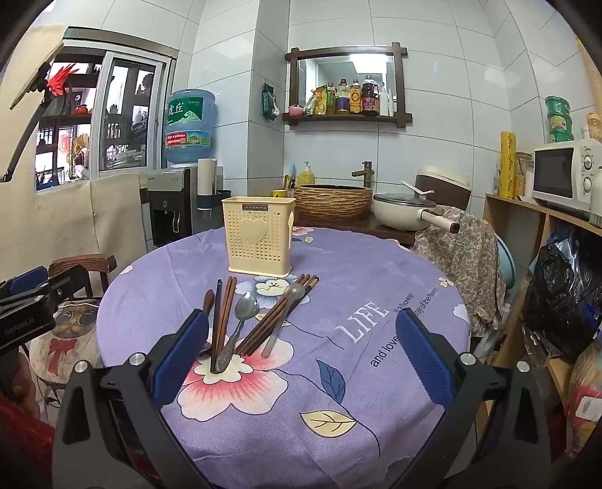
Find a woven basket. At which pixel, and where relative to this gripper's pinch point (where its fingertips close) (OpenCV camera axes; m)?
[333,201], offset (0.137, -0.211, 0.826)

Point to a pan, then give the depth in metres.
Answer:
[405,212], 0.810 metres

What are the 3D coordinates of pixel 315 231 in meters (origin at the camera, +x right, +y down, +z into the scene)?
(0.053, -0.037, 0.805)

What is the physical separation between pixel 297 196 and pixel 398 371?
2.990 ft

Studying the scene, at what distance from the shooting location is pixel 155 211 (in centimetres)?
103.6

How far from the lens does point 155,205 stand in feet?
3.33

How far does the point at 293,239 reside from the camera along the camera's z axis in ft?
2.37

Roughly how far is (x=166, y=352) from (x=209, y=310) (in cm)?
29.7

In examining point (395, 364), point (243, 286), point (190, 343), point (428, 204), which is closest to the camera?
point (190, 343)

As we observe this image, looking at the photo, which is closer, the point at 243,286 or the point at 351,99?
the point at 243,286

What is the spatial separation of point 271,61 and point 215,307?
1.39 meters

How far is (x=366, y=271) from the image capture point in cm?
47.9

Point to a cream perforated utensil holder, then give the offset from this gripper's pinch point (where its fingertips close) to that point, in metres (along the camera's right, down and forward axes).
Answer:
(260,234), offset (-0.080, -0.051, 0.318)

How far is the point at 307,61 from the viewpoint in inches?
46.33

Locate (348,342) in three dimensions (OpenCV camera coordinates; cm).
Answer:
(6.2, 12.8, 27.3)

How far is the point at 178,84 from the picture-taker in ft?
3.36

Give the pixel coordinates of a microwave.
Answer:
[564,176]

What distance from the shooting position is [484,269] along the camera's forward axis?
28.91 inches

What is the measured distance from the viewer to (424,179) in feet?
3.18

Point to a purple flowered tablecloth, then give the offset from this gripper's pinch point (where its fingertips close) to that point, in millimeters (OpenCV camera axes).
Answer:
[376, 301], offset (127, 63, 240)

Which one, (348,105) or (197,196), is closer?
(197,196)

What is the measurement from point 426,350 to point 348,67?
154.5cm
